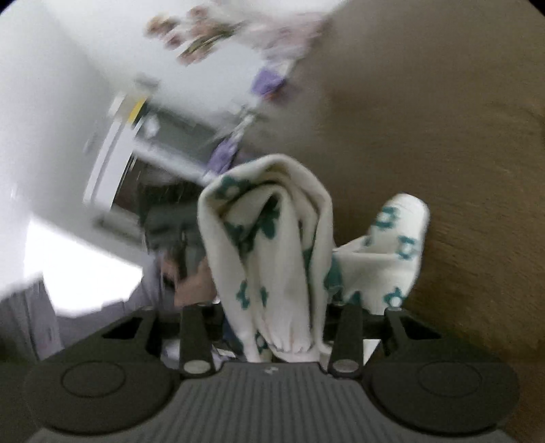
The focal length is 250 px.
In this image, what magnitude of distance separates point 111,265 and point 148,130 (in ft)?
5.092

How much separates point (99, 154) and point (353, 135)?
11.887 ft

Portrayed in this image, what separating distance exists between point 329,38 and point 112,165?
3.408 meters

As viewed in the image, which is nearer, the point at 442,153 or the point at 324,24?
the point at 442,153

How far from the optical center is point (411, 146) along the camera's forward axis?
17.3 centimetres

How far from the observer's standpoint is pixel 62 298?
6.395ft

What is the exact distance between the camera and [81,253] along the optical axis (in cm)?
213.4

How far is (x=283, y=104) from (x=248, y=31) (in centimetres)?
38.8

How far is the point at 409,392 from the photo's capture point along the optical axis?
0.144ft

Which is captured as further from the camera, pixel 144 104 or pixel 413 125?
pixel 144 104

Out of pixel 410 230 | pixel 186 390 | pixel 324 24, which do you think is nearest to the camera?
pixel 186 390

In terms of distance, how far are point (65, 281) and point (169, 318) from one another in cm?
297.1

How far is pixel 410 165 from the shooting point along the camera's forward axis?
169 mm

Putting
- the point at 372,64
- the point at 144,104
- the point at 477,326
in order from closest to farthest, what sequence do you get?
the point at 477,326, the point at 372,64, the point at 144,104

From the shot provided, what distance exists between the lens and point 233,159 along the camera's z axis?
853mm

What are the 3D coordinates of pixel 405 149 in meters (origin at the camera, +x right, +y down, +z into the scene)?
(0.104, -0.068, 0.178)

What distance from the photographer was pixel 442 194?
13.5 centimetres

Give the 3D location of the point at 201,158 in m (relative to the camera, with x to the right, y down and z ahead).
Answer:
(-0.860, -0.855, 2.719)

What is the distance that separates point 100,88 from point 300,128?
3.032 meters

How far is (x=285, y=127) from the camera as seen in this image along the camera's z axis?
0.504 m

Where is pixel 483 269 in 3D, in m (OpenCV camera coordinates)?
(0.105, 0.018, 0.097)

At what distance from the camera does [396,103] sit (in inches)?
8.11

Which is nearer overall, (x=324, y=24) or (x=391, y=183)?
(x=391, y=183)
